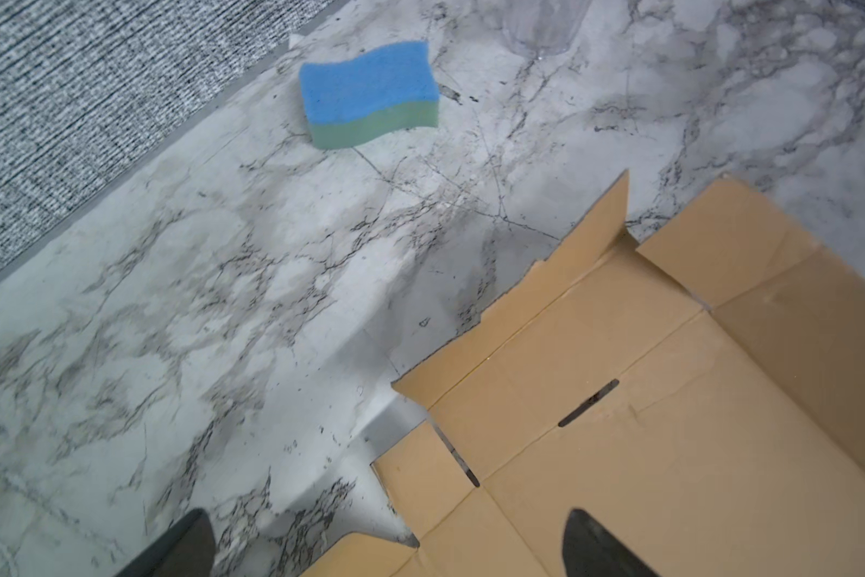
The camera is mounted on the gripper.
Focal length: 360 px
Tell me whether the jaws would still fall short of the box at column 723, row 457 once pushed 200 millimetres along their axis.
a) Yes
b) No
b)
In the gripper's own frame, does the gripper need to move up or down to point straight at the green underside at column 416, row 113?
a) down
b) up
b)
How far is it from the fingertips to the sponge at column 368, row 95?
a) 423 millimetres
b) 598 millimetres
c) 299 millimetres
c)
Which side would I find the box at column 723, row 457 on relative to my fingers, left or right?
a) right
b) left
a)
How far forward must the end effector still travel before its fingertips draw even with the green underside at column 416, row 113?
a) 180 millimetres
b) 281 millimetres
b)
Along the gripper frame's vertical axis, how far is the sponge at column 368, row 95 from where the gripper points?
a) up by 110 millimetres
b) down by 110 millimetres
a)
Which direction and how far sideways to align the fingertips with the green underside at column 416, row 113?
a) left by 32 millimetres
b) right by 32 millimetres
b)
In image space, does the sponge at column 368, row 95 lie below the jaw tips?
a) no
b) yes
a)
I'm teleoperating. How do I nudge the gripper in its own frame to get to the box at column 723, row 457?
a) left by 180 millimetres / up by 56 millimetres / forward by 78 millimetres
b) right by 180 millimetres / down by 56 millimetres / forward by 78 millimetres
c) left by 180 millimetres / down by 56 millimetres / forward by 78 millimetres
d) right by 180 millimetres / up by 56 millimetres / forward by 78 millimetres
b)
